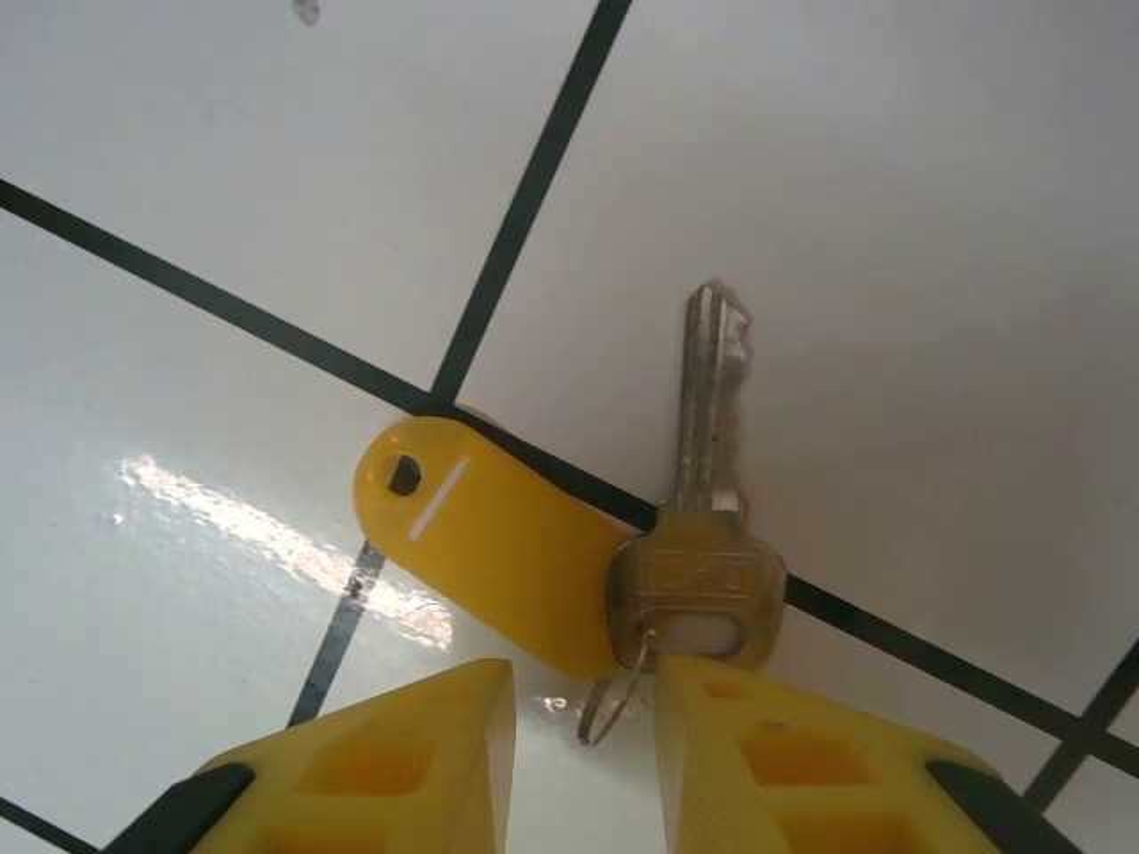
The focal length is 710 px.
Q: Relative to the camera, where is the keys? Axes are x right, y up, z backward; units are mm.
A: (17, -14, -95)
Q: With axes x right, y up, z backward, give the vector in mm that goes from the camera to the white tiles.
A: (44, 29, -85)
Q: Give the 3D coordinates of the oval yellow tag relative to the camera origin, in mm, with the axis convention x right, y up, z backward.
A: (-13, -16, -99)
